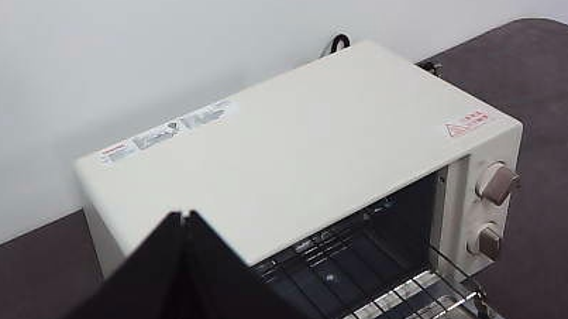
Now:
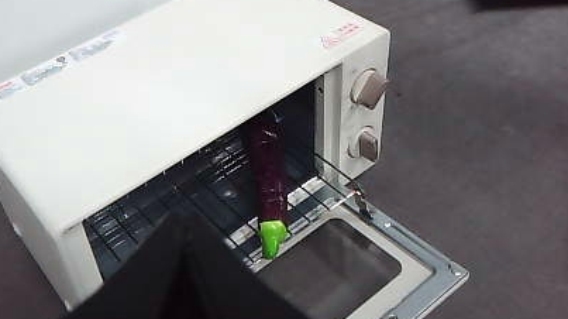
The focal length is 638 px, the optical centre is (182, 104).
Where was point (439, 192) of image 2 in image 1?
[565, 300]
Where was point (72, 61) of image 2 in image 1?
[184, 128]
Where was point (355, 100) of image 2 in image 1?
[480, 194]
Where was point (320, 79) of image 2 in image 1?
[444, 169]
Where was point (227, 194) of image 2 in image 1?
[330, 277]
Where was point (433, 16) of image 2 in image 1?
[556, 104]
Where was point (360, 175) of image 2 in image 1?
[477, 273]
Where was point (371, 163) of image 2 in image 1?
[491, 261]
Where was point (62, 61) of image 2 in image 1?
[174, 127]
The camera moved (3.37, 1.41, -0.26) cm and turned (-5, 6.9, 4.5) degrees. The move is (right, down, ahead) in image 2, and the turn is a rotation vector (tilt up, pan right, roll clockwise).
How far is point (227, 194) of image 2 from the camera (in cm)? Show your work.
In image 1: (330, 277)
Lens distortion: small
Corrected for the turn = (330, 277) rotated by (5, -6.9, -4.5) degrees = (259, 207)
Parallax in x = 259 - 227 = 32 px
Pixels from centre = 259 - 182 = 77 px
Depth = (focal length × move right - pixels from centre × move ahead) / parallax = (638 × 3.37 - 77 × (-0.26)) / 32 = (2150.06 - (-20.02)) / 32 = 2170.08 / 32 = 67.8 cm
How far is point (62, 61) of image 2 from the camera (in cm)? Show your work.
In image 1: (174, 127)
Lens distortion: small
Corrected for the turn = (174, 127) rotated by (5, -6.9, -4.5) degrees = (96, 75)
Parallax in x = 96 - 62 = 34 px
Pixels from centre = 96 - 182 = -86 px
Depth = (focal length × move right - pixels from centre × move ahead) / parallax = (638 × 3.37 - (-86) × (-0.26)) / 34 = (2150.06 - 22.36) / 34 = 2127.7 / 34 = 62.6 cm
